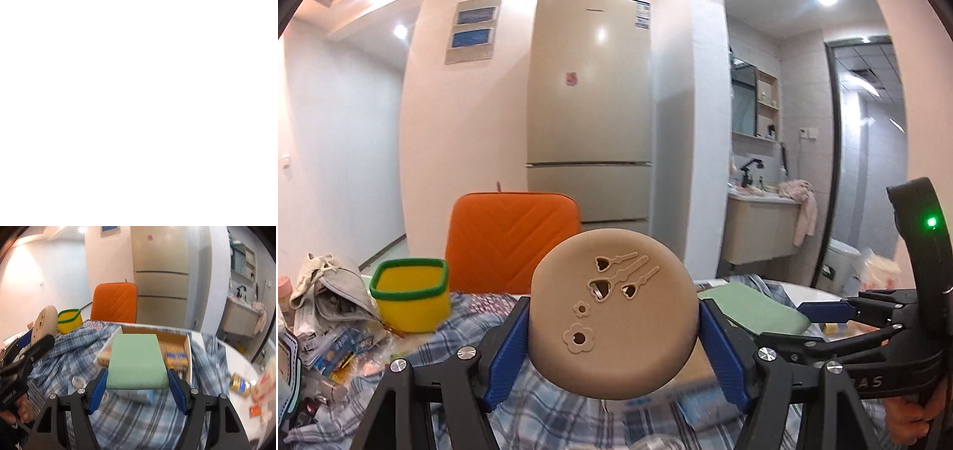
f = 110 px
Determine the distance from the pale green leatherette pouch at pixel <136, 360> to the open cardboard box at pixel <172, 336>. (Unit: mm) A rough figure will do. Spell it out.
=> two hundred forty-six millimetres
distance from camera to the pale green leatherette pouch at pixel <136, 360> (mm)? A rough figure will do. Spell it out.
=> one hundred thirty millimetres
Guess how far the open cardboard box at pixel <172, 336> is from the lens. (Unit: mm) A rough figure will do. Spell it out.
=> three hundred forty-two millimetres
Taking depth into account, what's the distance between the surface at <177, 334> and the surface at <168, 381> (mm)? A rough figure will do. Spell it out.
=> two hundred fifty-three millimetres
